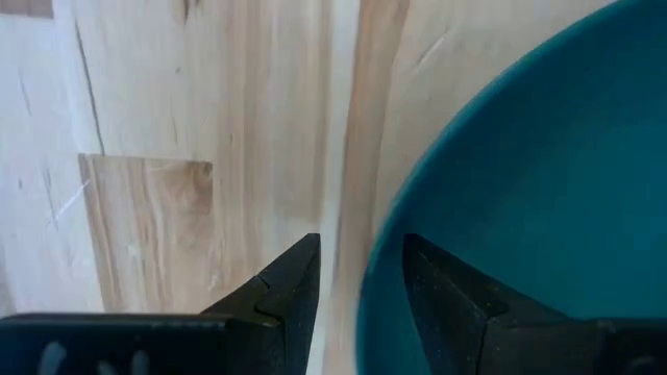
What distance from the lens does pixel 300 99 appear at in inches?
4.36

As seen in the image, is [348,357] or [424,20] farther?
[348,357]

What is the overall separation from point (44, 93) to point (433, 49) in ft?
0.41

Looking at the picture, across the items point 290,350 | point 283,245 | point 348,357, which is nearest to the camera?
point 290,350

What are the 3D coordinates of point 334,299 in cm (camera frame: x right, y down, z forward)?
(-0.1, 4.5, 13.9)

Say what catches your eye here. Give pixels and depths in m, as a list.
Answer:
- round dark teal plate (542, 188): 0.121 m

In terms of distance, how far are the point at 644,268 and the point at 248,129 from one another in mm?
166

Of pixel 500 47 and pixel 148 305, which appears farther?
pixel 148 305

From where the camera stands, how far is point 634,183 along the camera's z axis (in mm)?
123

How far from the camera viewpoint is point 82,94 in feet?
0.35

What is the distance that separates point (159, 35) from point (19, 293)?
113mm

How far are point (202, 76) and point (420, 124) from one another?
0.07 m

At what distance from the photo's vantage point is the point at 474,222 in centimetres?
12.3

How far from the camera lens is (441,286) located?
7.7cm

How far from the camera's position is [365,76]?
0.11 m

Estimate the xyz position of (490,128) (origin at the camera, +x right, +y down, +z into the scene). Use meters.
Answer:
(0.052, -0.021, 0.113)

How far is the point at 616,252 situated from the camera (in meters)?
0.13

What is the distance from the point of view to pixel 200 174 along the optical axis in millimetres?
117
